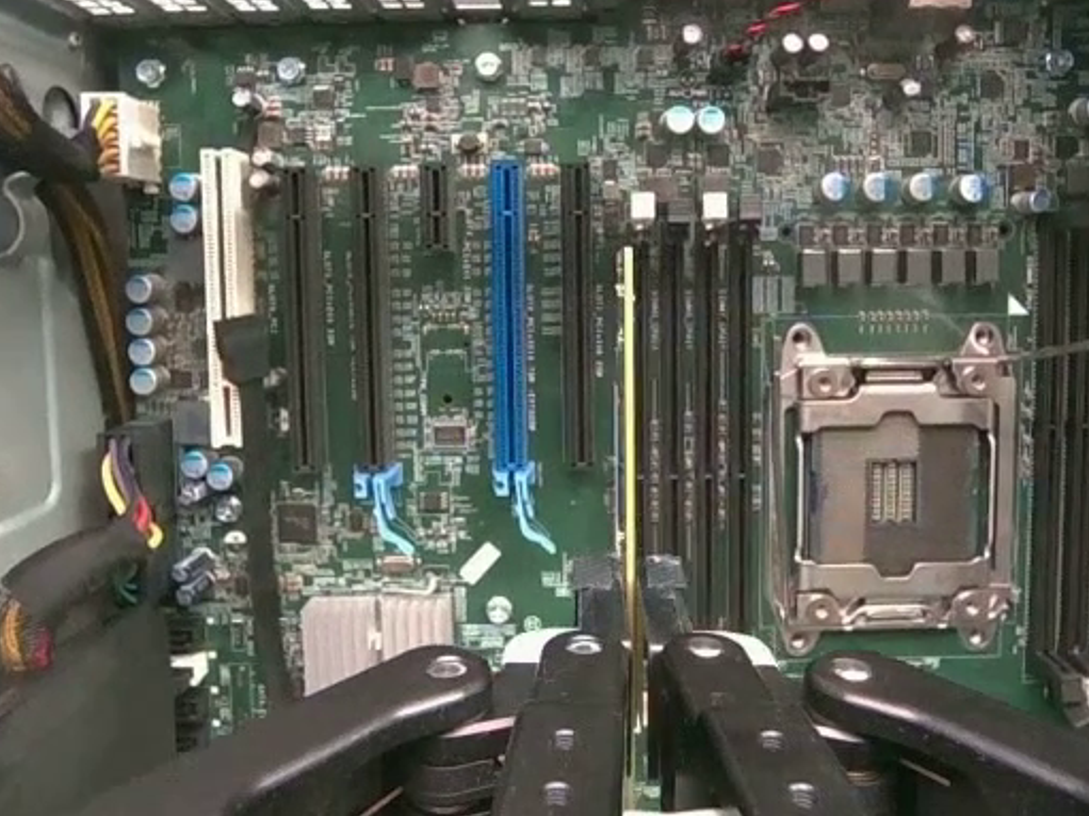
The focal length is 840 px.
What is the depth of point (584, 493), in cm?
26.0
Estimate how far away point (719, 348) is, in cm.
25.6
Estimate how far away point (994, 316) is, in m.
0.257
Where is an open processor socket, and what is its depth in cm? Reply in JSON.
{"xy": [894, 482], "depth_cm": 25.9}
